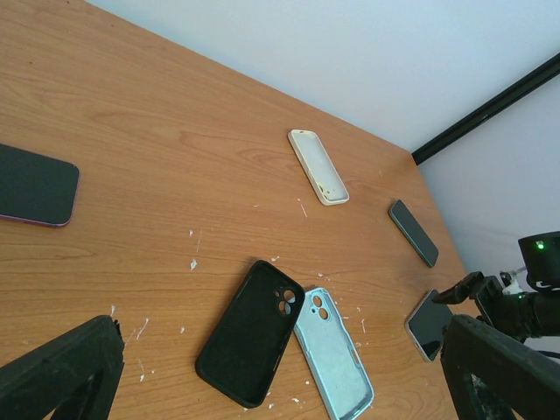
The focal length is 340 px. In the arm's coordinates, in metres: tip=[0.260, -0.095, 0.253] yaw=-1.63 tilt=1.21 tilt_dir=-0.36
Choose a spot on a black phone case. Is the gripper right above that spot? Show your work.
Black phone case: pixel (238, 360)
Spot straight below the gripper: below the image
Offset right in the image ≈ 0.122 m
Offset up in the image ≈ 0.063 m
Image right, in the arm's axes = (cos(yaw), sin(yaw)) = (cos(-1.63), sin(-1.63)) = (-0.059, -0.998)
Image up, in the arm's axes = (-sin(yaw), cos(yaw)) = (0.998, -0.059)
Move = offset right * image right + offset up * image up = 0.122 * (-0.059, -0.998) + 0.063 * (0.998, -0.059) = (0.056, -0.125) m
Goal = tip + move = (0.260, -0.095) + (0.056, -0.125) = (0.316, -0.220) m
Distance to move = sqrt(0.056^2 + (-0.125)^2) = 0.137 m
Lined up (within 0.02 m)? 0.137 >= 0.02, so no
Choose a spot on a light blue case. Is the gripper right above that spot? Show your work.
Light blue case: pixel (341, 378)
Spot straight below the gripper: below the image
Offset right in the image ≈ 0.272 m
Offset up in the image ≈ 0.067 m
Image right, in the arm's axes = (cos(yaw), sin(yaw)) = (cos(-1.63), sin(-1.63)) = (-0.059, -0.998)
Image up, in the arm's axes = (-sin(yaw), cos(yaw)) = (0.998, -0.059)
Move = offset right * image right + offset up * image up = 0.272 * (-0.059, -0.998) + 0.067 * (0.998, -0.059) = (0.051, -0.275) m
Goal = tip + move = (0.260, -0.095) + (0.051, -0.275) = (0.311, -0.370) m
Distance to move = sqrt(0.051^2 + (-0.275)^2) = 0.280 m
Lined up (within 0.02 m)? 0.280 >= 0.02, so no
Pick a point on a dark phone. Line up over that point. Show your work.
Dark phone: pixel (38, 184)
Spot straight below the gripper: below the image
Offset right in the image ≈ -0.100 m
Offset up in the image ≈ 0.177 m
Image right, in the arm's axes = (cos(yaw), sin(yaw)) = (cos(-1.63), sin(-1.63)) = (-0.059, -0.998)
Image up, in the arm's axes = (-sin(yaw), cos(yaw)) = (0.998, -0.059)
Move = offset right * image right + offset up * image up = -0.100 * (-0.059, -0.998) + 0.177 * (0.998, -0.059) = (0.183, 0.089) m
Goal = tip + move = (0.260, -0.095) + (0.183, 0.089) = (0.443, -0.006) m
Distance to move = sqrt(0.183^2 + 0.089^2) = 0.203 m
Lined up before moving (within 0.02 m)? 0.203 >= 0.02, so no
